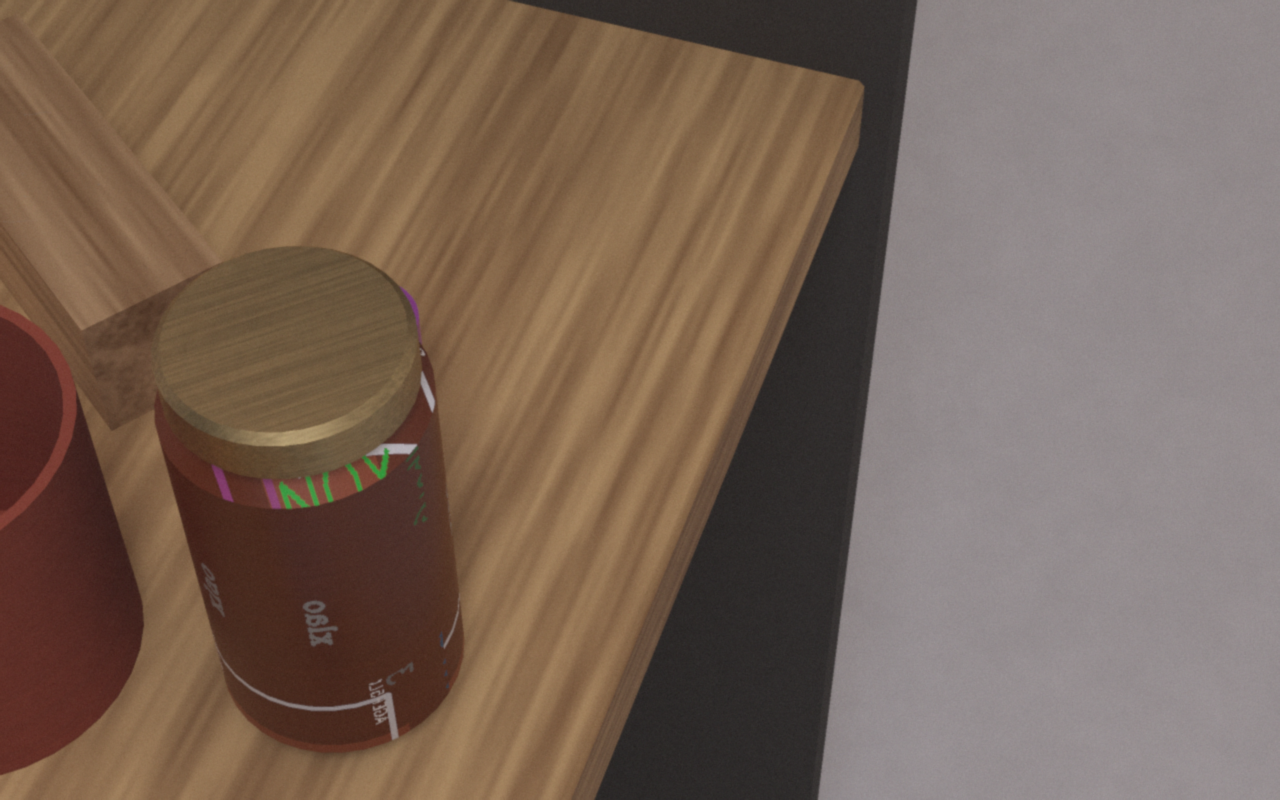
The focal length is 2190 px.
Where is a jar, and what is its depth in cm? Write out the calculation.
Location: (312, 493)
Edges: (180, 515), (446, 483)
Size in pixels = sqrt((446 - 180)^2 + (515 - 483)^2) = 268 px
Physical size: about 5.9 cm
Distance = focal length * physical size / size in pixels = 2190 * 5.9 / 268 = 48.2 cm
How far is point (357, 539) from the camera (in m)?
0.472
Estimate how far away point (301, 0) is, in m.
0.722
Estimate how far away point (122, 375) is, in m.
0.594
